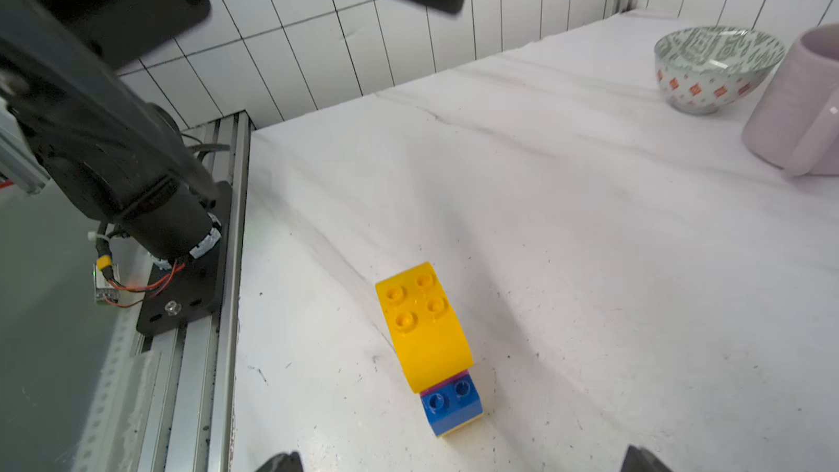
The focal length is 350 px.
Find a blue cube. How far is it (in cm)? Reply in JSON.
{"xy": [453, 404], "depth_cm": 19.8}
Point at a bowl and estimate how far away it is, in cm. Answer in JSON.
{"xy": [707, 75], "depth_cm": 34.6}
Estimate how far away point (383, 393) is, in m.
0.25
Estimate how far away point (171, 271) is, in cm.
33.3
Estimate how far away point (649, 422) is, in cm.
21.6
